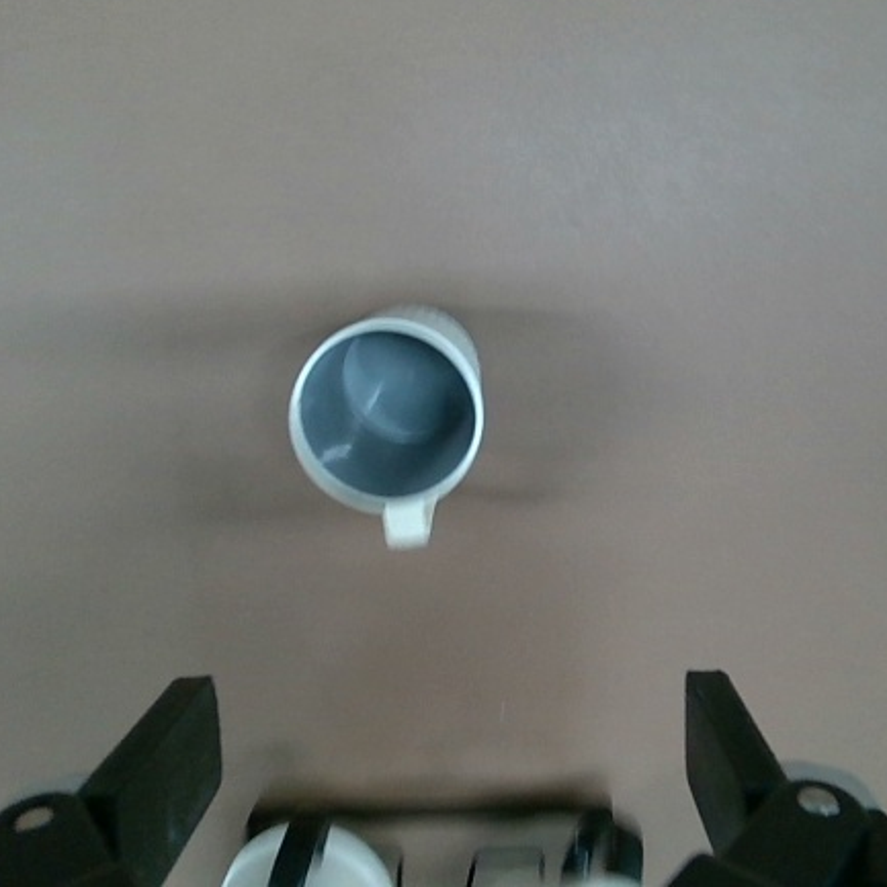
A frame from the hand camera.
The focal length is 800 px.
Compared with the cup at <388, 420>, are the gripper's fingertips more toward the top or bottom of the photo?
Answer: bottom
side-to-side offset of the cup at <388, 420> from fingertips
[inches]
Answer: left: 2.0in
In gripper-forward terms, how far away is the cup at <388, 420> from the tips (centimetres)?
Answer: 27.0cm
